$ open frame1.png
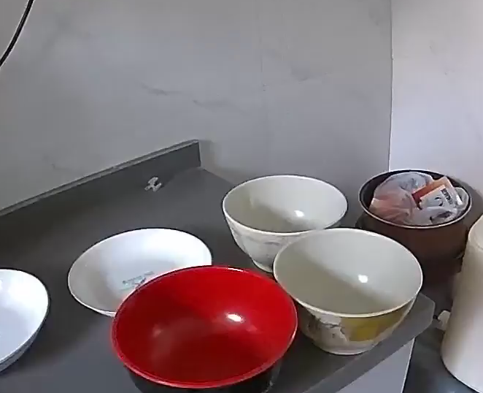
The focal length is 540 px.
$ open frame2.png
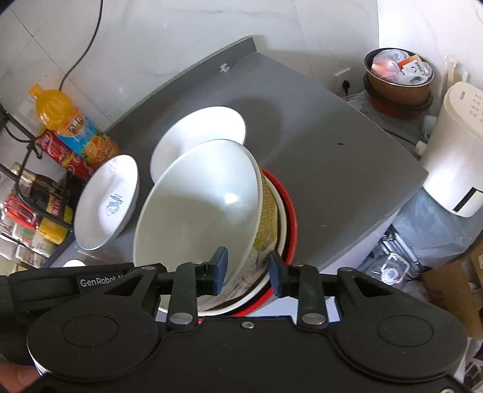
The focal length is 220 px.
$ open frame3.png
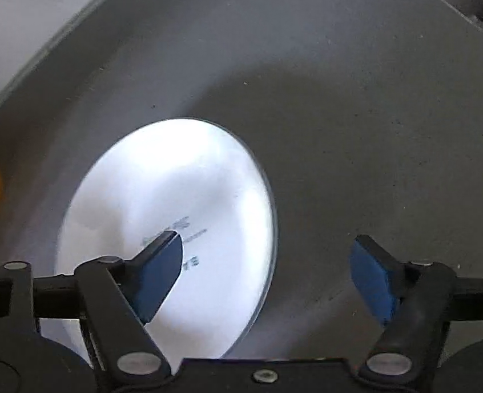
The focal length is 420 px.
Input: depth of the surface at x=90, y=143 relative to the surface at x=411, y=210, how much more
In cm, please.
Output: 14.8 centimetres
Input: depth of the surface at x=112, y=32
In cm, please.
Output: 38.9 centimetres
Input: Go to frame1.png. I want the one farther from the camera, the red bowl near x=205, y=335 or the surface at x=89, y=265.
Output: The surface at x=89, y=265
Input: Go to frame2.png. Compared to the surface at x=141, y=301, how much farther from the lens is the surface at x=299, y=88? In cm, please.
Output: 31.2 centimetres
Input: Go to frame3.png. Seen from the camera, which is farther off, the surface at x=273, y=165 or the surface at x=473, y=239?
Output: The surface at x=273, y=165
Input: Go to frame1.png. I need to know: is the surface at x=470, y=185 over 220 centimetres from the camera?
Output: No
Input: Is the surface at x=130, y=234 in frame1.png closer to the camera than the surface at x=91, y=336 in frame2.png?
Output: No
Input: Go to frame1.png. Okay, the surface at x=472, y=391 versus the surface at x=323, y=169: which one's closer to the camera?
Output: The surface at x=472, y=391
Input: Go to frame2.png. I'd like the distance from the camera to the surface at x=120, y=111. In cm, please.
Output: 45.9 centimetres
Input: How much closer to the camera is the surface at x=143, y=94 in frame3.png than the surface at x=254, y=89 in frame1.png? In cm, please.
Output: 64.2 centimetres
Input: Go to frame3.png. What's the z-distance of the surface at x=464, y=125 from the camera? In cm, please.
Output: 21.5 centimetres
